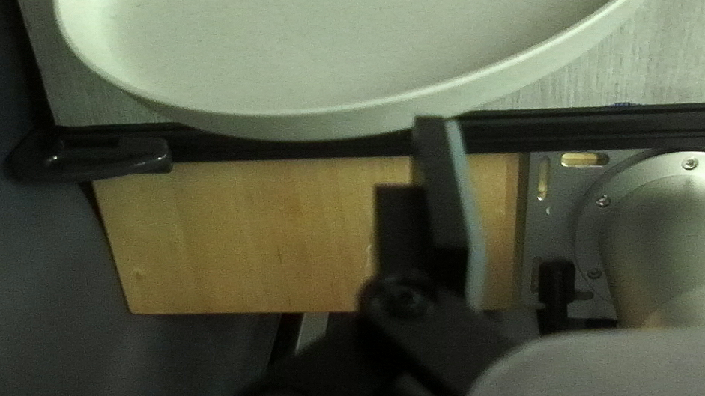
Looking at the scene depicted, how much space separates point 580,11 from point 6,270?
0.383 metres

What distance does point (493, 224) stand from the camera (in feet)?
1.765

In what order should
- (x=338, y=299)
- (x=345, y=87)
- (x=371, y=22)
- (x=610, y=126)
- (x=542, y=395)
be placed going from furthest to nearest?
(x=338, y=299) > (x=610, y=126) > (x=371, y=22) > (x=345, y=87) > (x=542, y=395)

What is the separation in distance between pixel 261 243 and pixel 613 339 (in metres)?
0.497

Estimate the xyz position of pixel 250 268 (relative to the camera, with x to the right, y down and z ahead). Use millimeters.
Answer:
(-73, 50, 583)

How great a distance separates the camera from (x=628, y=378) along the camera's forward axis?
0.077 m

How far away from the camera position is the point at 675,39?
0.460 meters

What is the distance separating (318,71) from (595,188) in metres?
0.285

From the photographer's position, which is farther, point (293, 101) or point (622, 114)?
point (622, 114)

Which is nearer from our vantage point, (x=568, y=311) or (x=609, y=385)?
(x=609, y=385)

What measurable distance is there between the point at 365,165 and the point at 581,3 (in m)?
0.267

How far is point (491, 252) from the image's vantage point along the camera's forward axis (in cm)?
54.9

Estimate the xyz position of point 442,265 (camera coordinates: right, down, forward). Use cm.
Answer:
(1.2, 0.9, 11.0)

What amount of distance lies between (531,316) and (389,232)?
0.477 m

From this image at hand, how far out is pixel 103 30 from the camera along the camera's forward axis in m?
0.317

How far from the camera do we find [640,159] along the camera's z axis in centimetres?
49.5

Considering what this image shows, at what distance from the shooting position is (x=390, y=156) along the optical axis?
51.0 centimetres

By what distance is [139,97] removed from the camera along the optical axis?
0.266 meters

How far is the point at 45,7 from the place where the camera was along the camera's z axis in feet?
1.627

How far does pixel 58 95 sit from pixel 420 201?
1.510 ft

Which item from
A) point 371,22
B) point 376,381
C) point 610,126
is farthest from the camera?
point 610,126

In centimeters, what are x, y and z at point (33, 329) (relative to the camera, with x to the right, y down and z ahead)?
(-20.2, 8.3, 51.8)

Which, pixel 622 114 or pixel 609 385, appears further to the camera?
pixel 622 114
